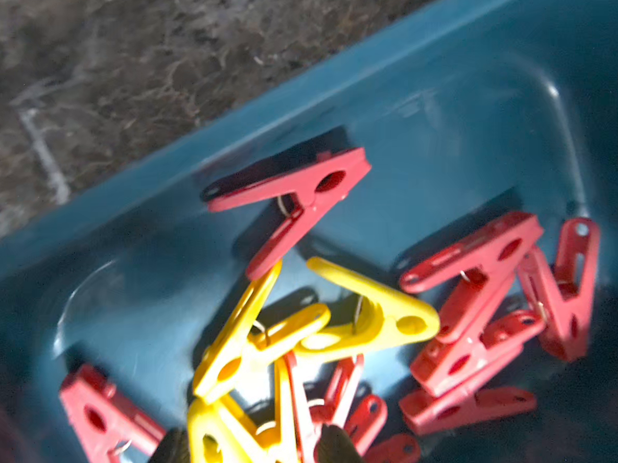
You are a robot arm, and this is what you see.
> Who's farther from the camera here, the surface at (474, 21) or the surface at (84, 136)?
The surface at (84, 136).
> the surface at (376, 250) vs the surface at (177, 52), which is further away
The surface at (376, 250).
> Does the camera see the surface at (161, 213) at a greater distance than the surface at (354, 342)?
No.
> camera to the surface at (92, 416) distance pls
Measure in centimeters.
11.1 cm.
